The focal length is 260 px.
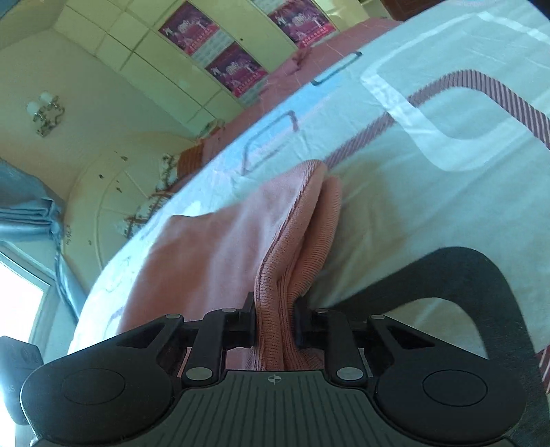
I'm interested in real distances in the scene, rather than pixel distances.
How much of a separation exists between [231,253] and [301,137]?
19.0cm

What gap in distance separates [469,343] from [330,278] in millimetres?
103

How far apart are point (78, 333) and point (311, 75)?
1566 mm

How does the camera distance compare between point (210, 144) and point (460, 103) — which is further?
point (210, 144)

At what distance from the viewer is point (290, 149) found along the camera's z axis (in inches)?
12.12

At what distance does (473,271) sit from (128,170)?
1.916 meters

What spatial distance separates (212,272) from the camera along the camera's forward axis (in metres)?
0.198

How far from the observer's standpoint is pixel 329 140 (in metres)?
0.259

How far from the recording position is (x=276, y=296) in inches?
4.78

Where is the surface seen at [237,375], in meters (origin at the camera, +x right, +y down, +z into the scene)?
(-0.010, 0.034, 0.057)

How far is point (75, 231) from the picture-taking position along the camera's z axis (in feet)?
3.605

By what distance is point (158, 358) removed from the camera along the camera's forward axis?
62 millimetres

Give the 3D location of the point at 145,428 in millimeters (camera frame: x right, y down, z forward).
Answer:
(-26, 38, 35)

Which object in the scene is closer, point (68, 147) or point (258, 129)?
point (258, 129)

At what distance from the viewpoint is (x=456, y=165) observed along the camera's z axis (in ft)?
0.455

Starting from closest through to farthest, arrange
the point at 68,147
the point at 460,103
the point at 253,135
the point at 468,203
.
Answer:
the point at 468,203
the point at 460,103
the point at 253,135
the point at 68,147

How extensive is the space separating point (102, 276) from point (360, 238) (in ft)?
3.246

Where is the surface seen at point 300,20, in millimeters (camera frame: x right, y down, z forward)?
(213, -1822, 1573)

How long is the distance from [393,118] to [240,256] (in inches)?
7.28

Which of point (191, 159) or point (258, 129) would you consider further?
point (191, 159)

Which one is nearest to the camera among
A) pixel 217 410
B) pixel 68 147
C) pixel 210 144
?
pixel 217 410

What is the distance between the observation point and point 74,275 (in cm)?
101.4

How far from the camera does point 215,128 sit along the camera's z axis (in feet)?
7.215
